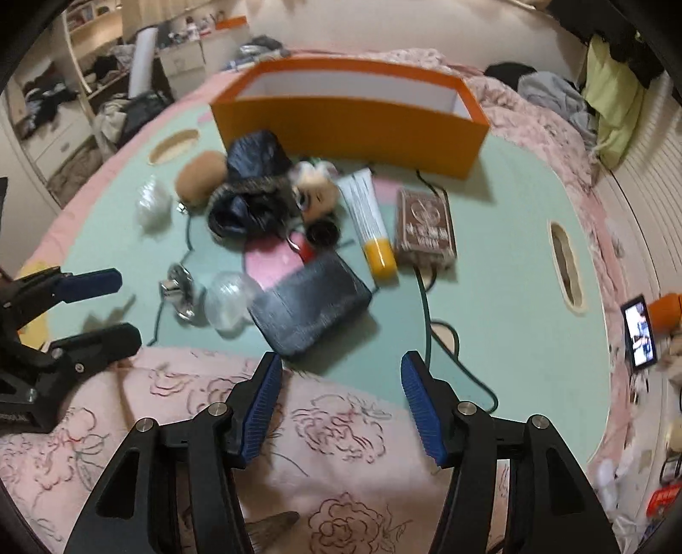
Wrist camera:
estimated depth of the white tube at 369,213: 17.0 cm.
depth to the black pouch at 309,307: 13.0 cm.
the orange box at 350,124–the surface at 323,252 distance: 11.8 cm.
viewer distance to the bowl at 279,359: No bowl in this image.
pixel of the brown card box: 424,226
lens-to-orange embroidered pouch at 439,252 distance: Not in view.
